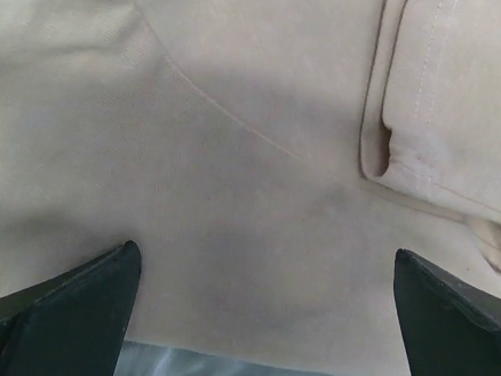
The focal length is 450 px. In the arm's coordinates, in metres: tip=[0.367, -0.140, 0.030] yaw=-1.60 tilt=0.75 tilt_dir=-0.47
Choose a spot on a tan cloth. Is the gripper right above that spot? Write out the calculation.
Tan cloth: pixel (164, 89)
Going straight down, the gripper lands at: (247, 242)
Error right in the picture ≈ -0.028 m
Error up in the picture ≈ 0.054 m
Picture right, in the arm's axes = (cos(yaw), sin(yaw)) = (cos(-1.60), sin(-1.60)) = (-0.029, -1.000)
Picture up, in the arm's axes = (-sin(yaw), cos(yaw)) = (1.000, -0.029)
Move = error right × picture right + error up × picture up = -0.028 × (-0.029, -1.000) + 0.054 × (1.000, -0.029) = (0.055, 0.026) m
Target = tip + move = (0.367, -0.140) + (0.055, 0.026) = (0.422, -0.114) m
Length of the move = √(0.055² + 0.026²) = 0.061 m
Lined up (within 0.02 m)? 0.061 ≥ 0.02, so no
